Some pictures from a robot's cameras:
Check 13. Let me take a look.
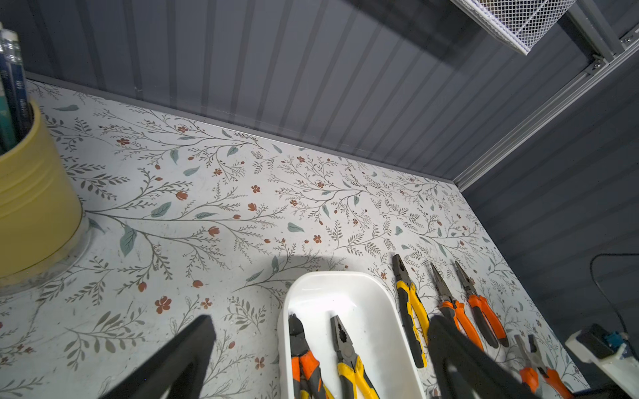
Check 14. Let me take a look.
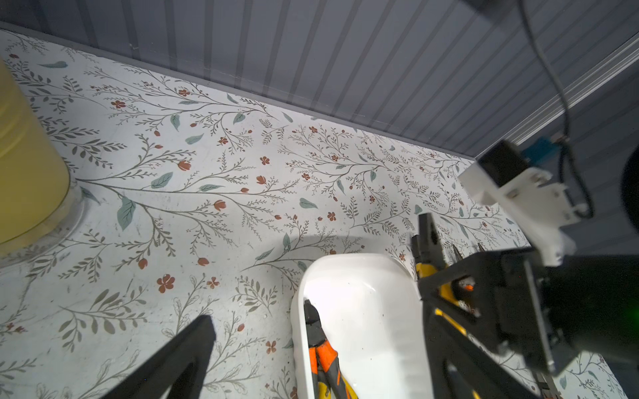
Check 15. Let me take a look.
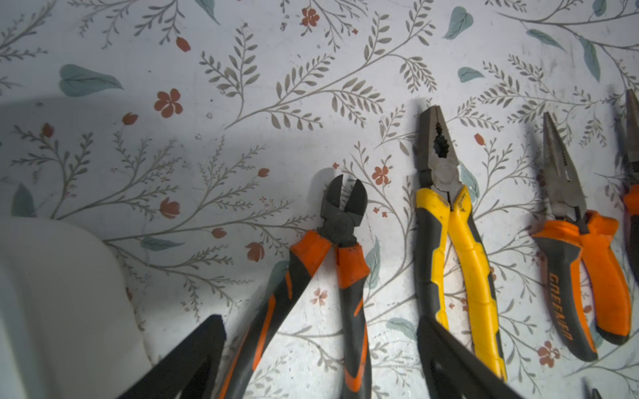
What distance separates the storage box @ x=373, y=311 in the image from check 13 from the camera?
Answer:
I'd say 33.6 centimeters.
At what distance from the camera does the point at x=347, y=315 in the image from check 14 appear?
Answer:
29.8 centimeters.
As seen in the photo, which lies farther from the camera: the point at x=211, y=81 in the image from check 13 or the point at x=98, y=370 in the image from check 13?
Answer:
It's the point at x=211, y=81 in the image from check 13.
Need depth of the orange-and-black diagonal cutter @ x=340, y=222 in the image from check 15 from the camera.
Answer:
13.6 centimeters, roughly.
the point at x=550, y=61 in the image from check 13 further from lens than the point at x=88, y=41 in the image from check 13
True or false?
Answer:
True
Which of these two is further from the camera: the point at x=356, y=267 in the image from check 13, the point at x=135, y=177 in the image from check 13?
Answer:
The point at x=356, y=267 in the image from check 13 is farther.
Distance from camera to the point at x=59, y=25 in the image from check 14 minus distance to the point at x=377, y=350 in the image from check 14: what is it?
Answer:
Around 6.0 centimeters deeper.
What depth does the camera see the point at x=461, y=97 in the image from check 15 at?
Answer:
It's about 17.2 centimeters away.
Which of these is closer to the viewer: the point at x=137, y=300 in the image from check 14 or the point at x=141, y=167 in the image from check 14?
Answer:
The point at x=137, y=300 in the image from check 14 is closer to the camera.
